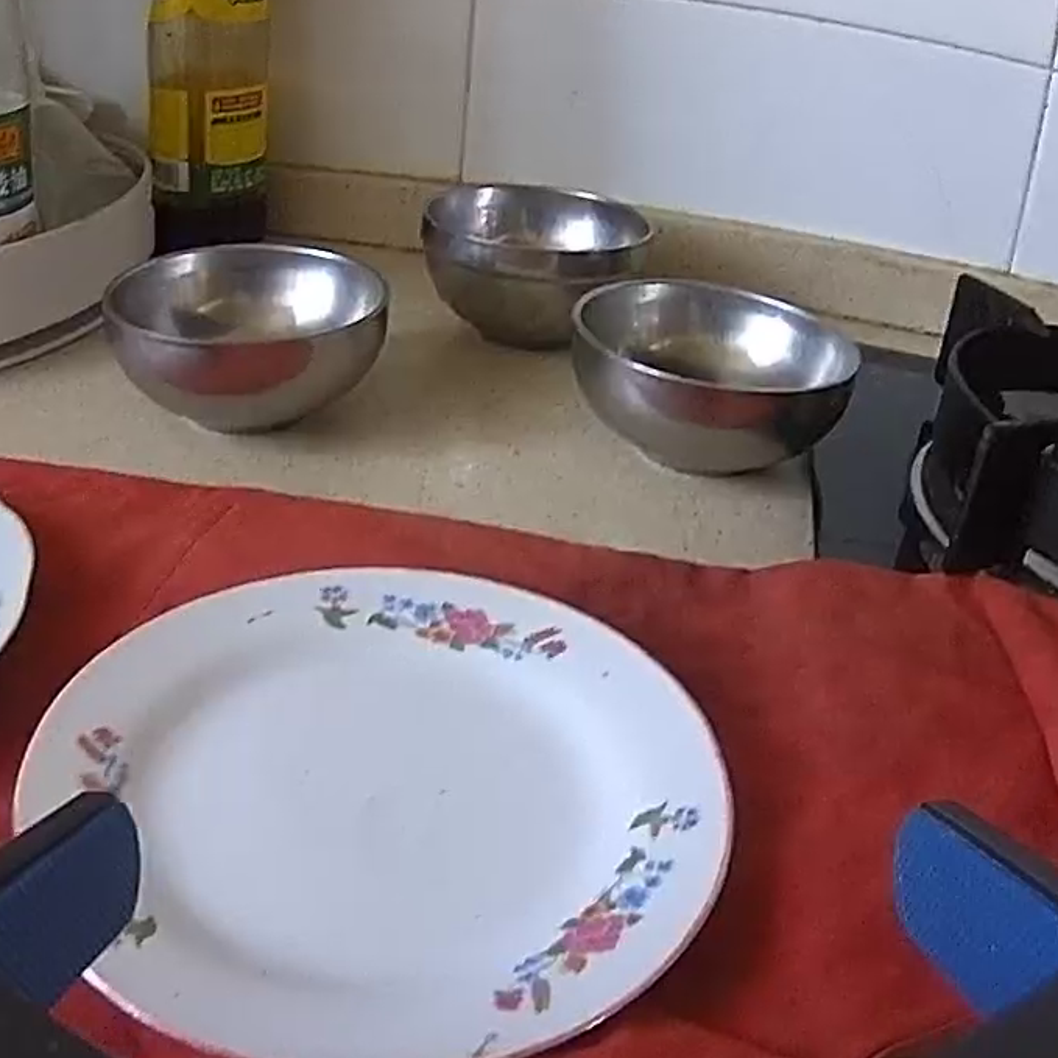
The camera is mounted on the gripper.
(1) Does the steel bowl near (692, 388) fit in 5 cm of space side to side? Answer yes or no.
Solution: No
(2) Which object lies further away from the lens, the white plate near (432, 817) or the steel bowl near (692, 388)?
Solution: The steel bowl
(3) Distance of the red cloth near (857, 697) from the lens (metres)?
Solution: 0.325 m
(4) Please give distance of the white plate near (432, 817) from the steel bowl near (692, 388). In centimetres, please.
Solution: 19.9 cm
